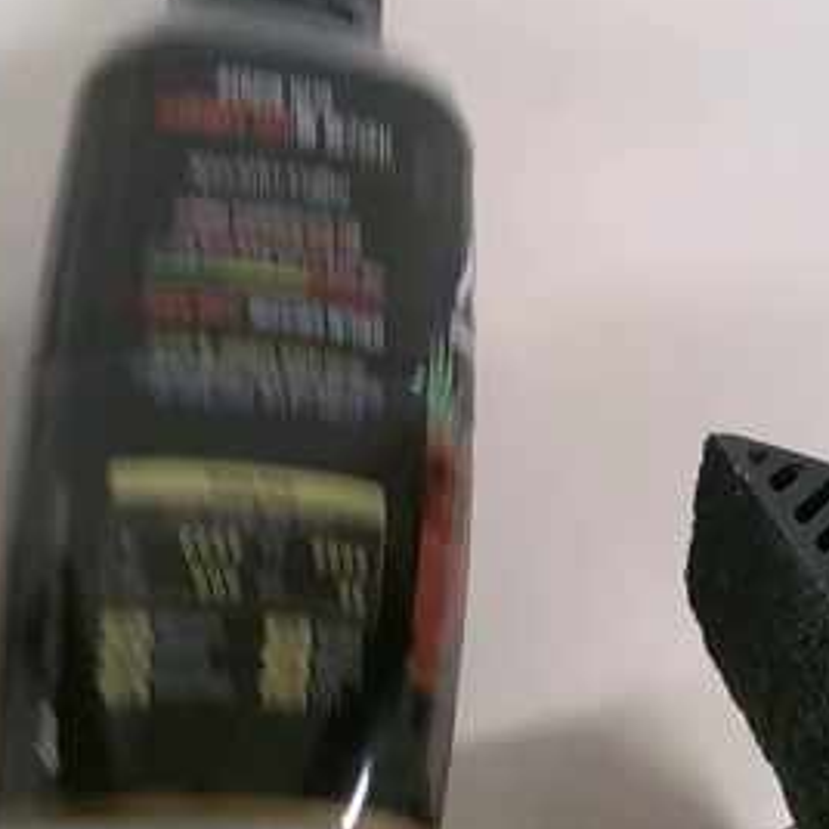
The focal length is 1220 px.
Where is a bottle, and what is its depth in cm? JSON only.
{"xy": [233, 610], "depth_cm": 14.5}
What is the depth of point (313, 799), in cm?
14.0
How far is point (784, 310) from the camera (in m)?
0.275
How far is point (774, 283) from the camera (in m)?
0.277
